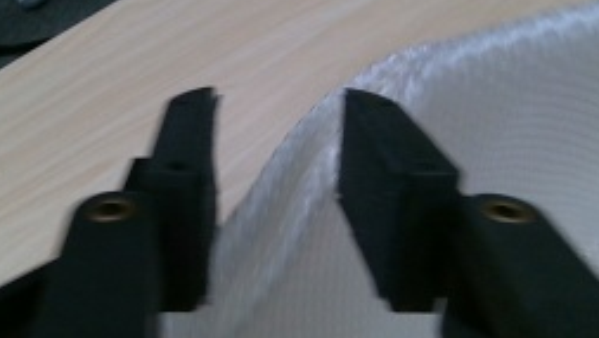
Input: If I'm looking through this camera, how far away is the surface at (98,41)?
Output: 13.4in
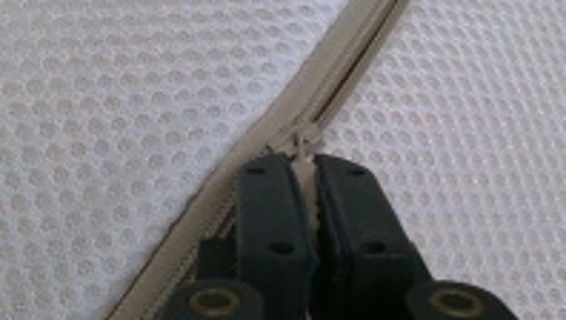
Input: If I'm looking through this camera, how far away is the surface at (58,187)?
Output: 4.1in
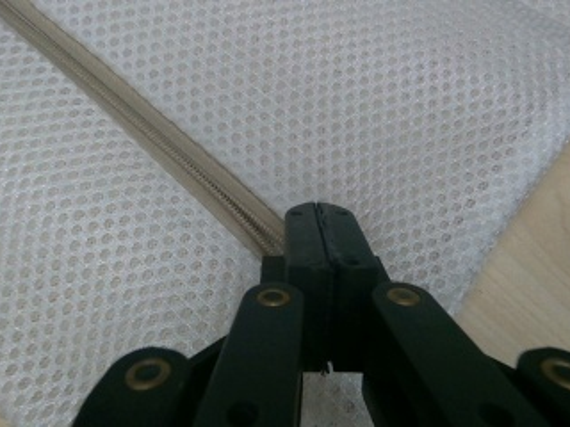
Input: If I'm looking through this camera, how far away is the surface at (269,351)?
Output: 2.2in
